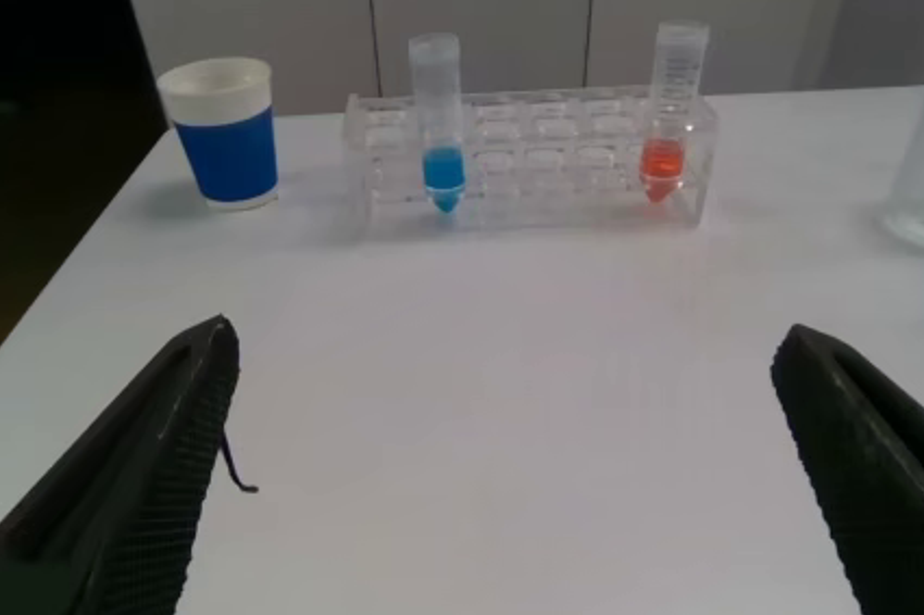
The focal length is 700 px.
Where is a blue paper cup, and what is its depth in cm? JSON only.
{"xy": [218, 98], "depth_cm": 46.4}
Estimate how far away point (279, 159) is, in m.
0.593
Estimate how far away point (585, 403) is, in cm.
35.3
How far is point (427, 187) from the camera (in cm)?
46.6
